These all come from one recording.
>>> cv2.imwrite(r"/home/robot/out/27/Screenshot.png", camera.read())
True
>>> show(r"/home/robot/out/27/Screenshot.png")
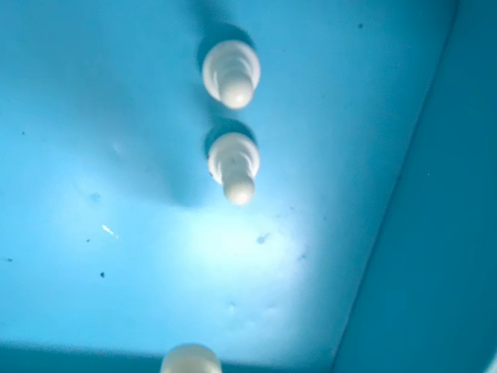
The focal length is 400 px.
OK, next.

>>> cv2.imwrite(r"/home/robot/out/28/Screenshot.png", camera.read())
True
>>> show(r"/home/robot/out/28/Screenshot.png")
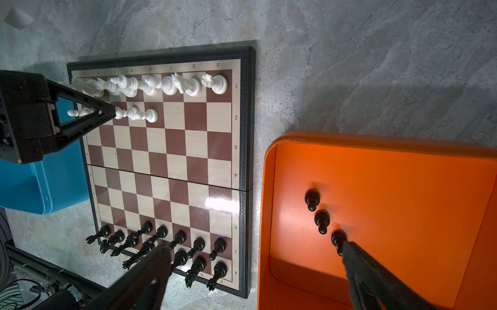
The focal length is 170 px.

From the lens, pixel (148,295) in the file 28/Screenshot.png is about 2.8 inches away.
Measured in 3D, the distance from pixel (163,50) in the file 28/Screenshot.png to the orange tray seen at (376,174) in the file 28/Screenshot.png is 11.0 inches.
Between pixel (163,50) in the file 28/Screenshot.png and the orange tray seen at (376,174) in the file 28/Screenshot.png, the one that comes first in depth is the orange tray seen at (376,174) in the file 28/Screenshot.png.
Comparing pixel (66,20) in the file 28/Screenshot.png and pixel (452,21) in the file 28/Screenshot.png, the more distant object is pixel (66,20) in the file 28/Screenshot.png.
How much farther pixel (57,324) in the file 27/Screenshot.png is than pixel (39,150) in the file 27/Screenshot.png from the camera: 1.2 inches.
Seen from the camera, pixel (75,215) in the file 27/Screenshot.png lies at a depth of 5.1 inches.
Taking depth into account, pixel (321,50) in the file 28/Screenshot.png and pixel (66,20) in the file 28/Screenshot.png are 14.8 inches apart.
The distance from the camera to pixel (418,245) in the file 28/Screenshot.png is 6.6 inches.
